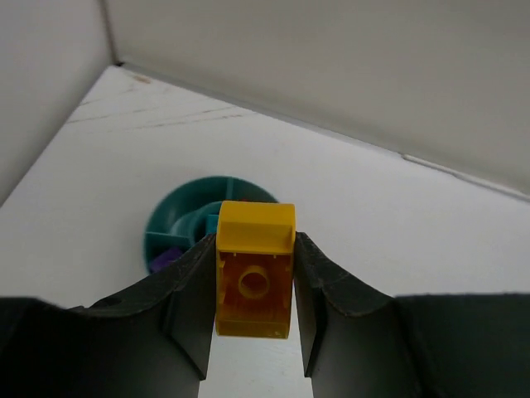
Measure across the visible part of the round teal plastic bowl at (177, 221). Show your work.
Actual size ≈ 12.2 cm
Edge pixels: (144, 239), (250, 182)
Size in pixels = √((250 - 144)² + (239 - 182)²) = 120 px
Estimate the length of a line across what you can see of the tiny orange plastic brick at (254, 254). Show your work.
Actual size ≈ 5.6 cm
Edge pixels: (250, 335), (257, 203)
Size in pixels = √((257 - 250)² + (335 - 203)²) = 132 px
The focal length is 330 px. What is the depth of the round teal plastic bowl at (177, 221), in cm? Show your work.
Depth = focal length × actual size / size in pixels = 330 × 12.2 / 120 = 33.5 cm
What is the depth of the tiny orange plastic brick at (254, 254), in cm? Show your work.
Depth = focal length × actual size / size in pixels = 330 × 5.6 / 132 = 14.0 cm
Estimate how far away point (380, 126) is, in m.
0.532
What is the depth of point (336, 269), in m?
0.096
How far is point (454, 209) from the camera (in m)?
0.516
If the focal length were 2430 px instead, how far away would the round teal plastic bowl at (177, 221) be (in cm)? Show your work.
Depth = focal length × actual size / size in pixels = 2430 × 12.2 / 120 = 247.1 cm
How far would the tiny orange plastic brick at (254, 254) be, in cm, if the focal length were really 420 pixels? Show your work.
Depth = focal length × actual size / size in pixels = 420 × 5.6 / 132 = 17.8 cm
